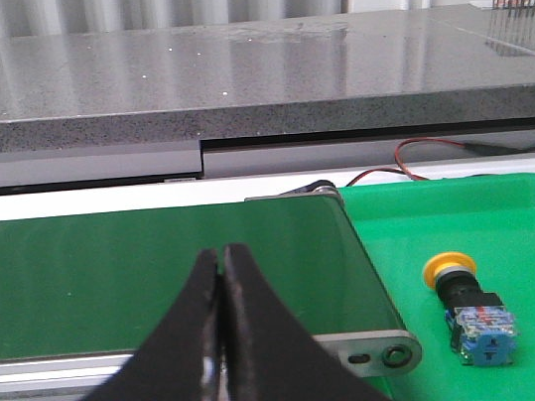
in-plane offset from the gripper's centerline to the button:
Right by 0.158 metres / down by 0.139 metres.
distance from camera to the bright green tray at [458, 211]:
0.480 metres.
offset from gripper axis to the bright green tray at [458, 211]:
Right by 0.229 metres / down by 0.153 metres.
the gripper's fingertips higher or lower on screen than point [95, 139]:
Lower.
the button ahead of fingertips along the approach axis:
0.171 metres.
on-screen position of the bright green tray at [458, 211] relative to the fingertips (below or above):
Above.
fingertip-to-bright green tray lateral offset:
Right by 0.229 metres.
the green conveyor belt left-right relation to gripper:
Left.
